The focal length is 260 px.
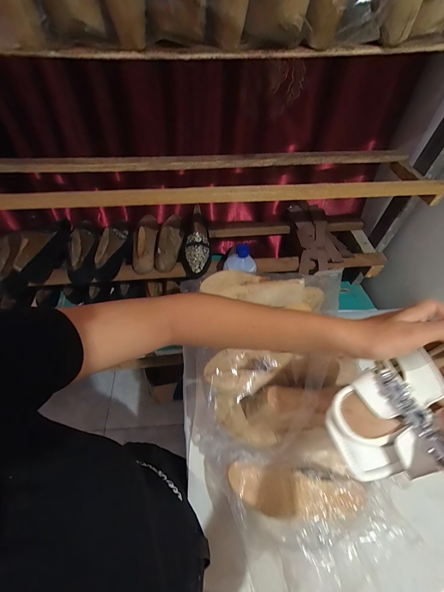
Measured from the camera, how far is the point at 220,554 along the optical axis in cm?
41.9

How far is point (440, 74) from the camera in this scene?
2.327 feet

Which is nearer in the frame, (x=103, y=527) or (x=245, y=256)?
(x=103, y=527)

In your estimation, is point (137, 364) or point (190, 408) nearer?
point (190, 408)

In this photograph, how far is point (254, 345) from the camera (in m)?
0.331

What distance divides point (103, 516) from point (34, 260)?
642mm

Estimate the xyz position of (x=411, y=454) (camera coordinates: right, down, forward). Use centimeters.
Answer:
(16.5, 13.9, 23.0)

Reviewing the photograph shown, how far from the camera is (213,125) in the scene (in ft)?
2.545

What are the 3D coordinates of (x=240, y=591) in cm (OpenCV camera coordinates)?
(2.9, 45.3, 40.4)

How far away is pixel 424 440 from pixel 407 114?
3.204 feet

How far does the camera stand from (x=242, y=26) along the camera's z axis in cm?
36.5

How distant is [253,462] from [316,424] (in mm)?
120

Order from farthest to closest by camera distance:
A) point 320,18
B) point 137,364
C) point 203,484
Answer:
point 137,364 → point 203,484 → point 320,18

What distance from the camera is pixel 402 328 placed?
0.796 ft

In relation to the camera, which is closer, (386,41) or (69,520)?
(69,520)

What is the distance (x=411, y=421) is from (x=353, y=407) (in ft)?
0.153

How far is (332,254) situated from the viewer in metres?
0.785

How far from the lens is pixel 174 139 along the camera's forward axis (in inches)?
34.15

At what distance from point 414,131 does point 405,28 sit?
1.821 feet

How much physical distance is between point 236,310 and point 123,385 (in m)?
1.236

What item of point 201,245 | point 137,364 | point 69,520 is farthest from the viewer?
point 137,364

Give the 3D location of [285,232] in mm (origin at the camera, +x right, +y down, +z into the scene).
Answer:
(219, -219, 910)

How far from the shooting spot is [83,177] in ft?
2.196
